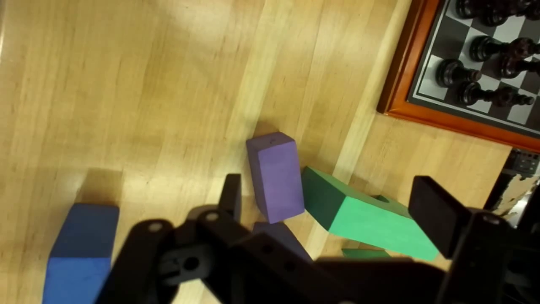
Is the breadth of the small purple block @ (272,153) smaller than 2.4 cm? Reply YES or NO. NO
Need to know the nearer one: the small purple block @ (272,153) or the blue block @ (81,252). blue block
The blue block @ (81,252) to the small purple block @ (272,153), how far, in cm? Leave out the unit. 15.9
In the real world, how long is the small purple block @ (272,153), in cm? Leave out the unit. 8.4
